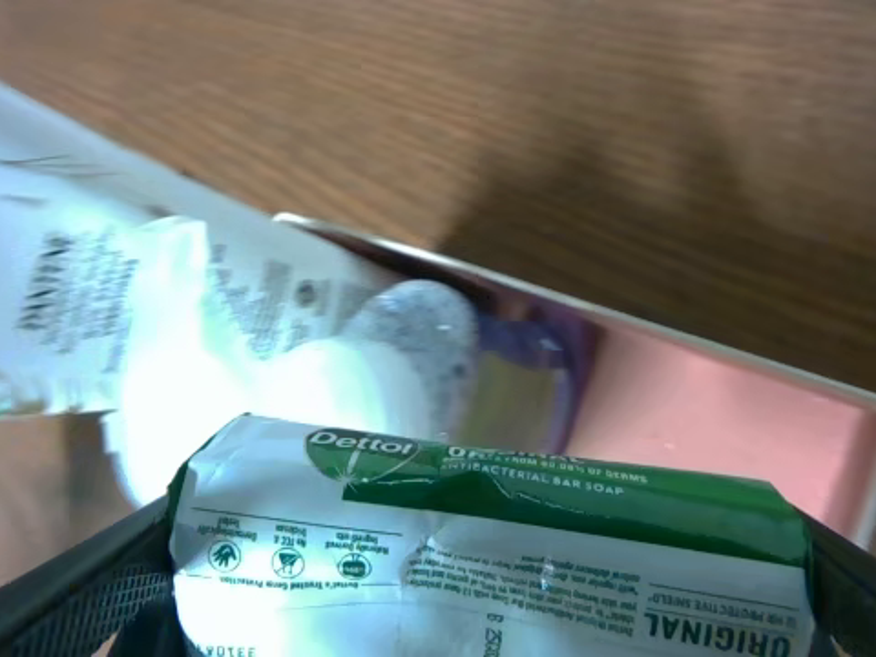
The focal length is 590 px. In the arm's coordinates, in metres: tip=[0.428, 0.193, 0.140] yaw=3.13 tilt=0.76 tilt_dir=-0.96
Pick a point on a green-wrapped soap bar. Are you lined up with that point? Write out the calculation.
Green-wrapped soap bar: pixel (497, 531)
Spot straight below the gripper: (471, 543)
Error right in the picture ≈ 0.014 m
Error up in the picture ≈ 0.006 m
Picture right, in the arm's axes = (cos(yaw), sin(yaw)) = (cos(3.13), sin(3.13)) = (-1.000, 0.012)
Picture up, in the arm's axes = (-sin(yaw), cos(yaw)) = (-0.012, -1.000)
Move = error right × picture right + error up × picture up = 0.014 × (-1.000, 0.012) + 0.006 × (-0.012, -1.000) = (-0.014, -0.006) m
New position = tip + move = (0.428, 0.193) + (-0.014, -0.006) = (0.414, 0.187) m
Distance to move = √((-0.014)² + (-0.006)²) = 0.015 m
Lined up (within 0.02 m)? 0.015 < 0.02, so yes
